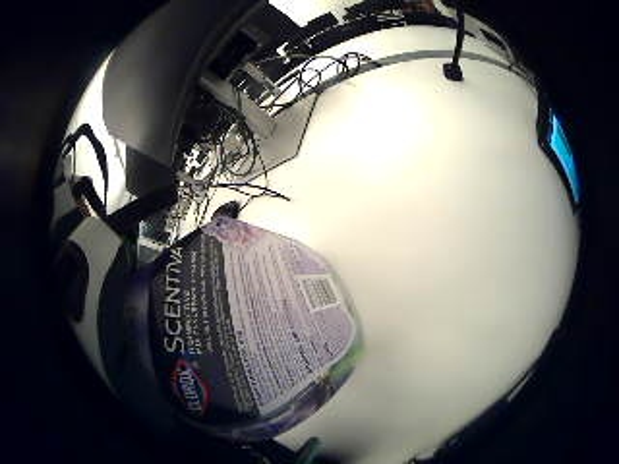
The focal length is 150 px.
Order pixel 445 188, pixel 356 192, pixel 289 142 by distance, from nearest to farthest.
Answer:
1. pixel 445 188
2. pixel 356 192
3. pixel 289 142

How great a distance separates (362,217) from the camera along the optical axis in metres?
0.135

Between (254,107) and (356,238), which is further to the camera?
(254,107)

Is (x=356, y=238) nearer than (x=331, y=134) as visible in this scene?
Yes

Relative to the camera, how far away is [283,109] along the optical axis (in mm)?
345

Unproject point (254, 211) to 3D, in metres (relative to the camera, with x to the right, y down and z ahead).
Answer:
(-0.110, -0.022, 0.256)

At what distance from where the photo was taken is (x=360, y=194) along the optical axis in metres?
0.143

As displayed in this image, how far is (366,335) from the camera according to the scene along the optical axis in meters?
0.100

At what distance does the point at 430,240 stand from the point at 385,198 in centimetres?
5.4

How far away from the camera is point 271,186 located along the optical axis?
0.245 m

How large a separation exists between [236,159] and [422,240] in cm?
49.0

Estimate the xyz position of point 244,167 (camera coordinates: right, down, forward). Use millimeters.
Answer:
(-183, -149, 348)

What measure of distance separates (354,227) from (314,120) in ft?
0.737

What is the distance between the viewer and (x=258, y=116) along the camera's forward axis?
28.1cm

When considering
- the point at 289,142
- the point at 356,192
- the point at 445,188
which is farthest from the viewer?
the point at 289,142

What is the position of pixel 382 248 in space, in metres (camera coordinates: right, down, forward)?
(0.057, 0.021, 0.116)

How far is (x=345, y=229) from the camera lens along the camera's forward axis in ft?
0.467

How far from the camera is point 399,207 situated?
11.5cm

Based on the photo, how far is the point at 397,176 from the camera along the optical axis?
4.85 inches

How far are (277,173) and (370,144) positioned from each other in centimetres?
16.3

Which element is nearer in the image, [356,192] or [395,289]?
[395,289]

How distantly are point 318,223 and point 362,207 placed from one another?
5.2 cm

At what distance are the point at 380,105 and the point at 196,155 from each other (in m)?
0.925
